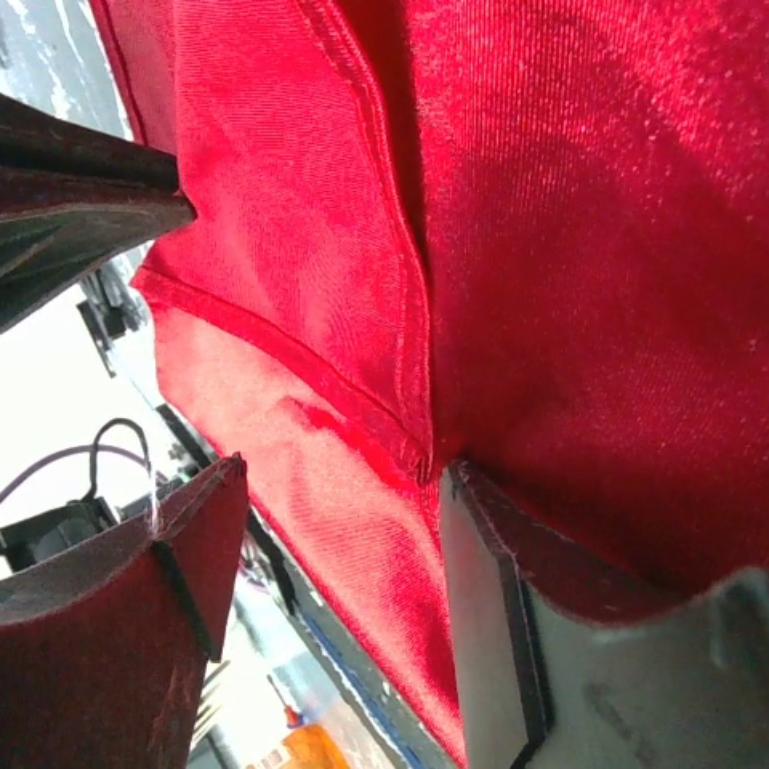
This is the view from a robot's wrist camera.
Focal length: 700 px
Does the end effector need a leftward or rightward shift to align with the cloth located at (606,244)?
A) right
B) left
A
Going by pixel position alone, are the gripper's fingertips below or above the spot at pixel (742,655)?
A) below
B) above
B
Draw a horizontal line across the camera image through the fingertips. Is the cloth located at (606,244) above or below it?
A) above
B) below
A
